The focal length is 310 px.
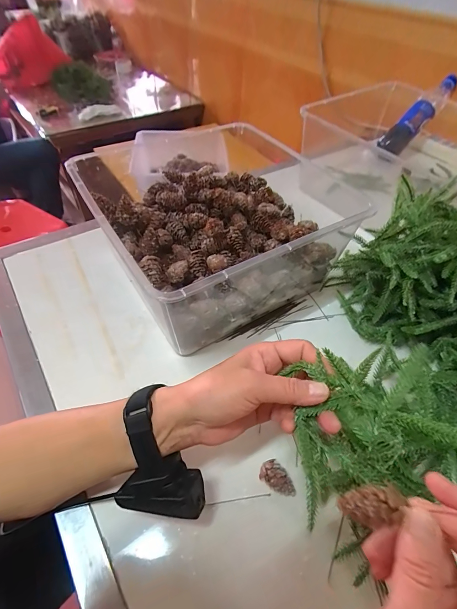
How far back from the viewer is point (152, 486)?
0.789 feet

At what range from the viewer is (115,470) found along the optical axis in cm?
25.9

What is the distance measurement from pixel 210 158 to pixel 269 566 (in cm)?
119.5

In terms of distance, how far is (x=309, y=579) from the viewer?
26.0 cm

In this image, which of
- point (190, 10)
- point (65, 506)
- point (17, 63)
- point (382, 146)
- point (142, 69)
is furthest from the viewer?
point (142, 69)

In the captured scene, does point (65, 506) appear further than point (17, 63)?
No

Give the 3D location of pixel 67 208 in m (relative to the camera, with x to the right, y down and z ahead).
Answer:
(-0.872, -0.517, 1.670)

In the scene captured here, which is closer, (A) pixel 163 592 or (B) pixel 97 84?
(A) pixel 163 592

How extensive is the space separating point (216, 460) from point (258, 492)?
0.166ft

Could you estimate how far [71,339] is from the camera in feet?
1.31

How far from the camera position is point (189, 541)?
0.907ft

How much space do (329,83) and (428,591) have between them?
3.947 ft

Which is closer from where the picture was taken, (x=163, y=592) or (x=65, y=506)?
(x=163, y=592)

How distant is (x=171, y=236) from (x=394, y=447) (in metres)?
0.34

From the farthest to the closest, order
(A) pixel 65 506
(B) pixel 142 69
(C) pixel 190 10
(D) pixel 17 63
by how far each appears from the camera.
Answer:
(B) pixel 142 69 > (C) pixel 190 10 > (D) pixel 17 63 > (A) pixel 65 506

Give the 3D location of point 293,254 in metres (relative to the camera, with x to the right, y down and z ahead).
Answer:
(0.083, -0.063, 0.391)

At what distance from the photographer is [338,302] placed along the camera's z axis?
46.3cm

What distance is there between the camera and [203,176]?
50.6 centimetres

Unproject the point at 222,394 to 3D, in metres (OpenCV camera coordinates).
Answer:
(-0.004, 0.068, 0.234)

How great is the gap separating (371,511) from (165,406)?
6.03 inches

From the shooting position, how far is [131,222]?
406mm

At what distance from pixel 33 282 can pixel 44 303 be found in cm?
5.0

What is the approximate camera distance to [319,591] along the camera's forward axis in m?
0.26
